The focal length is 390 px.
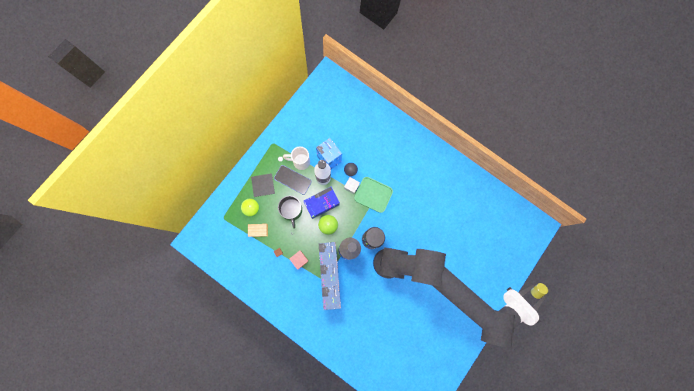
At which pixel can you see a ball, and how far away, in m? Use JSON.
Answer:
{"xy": [351, 169], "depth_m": 1.556}

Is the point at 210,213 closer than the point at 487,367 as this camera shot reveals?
Yes

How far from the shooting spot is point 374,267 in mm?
1520

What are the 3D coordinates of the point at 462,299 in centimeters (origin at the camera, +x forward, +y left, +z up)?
(114.1, -33.5, -30.3)

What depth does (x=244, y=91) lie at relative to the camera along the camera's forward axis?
1.573 meters

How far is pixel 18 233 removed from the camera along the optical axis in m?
2.185

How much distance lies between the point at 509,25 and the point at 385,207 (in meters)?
1.730

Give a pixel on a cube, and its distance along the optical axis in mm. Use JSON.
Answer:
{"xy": [299, 260], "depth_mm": 1492}

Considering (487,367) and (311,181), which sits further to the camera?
(487,367)

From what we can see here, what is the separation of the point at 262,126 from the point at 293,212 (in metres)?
0.620

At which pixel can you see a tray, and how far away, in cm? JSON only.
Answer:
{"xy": [373, 195], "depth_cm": 159.5}

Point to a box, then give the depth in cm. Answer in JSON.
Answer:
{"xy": [329, 275], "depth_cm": 137.5}

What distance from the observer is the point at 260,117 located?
188.6cm

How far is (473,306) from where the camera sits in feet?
3.763

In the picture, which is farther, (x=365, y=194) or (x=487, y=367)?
(x=487, y=367)

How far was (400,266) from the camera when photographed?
1.266 metres

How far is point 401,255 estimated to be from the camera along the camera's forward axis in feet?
4.273

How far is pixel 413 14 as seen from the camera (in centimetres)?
251.3

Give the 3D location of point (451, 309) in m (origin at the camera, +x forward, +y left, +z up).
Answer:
(1.536, -0.408, -0.445)

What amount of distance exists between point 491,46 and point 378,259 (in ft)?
5.694

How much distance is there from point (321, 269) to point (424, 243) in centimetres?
45.2
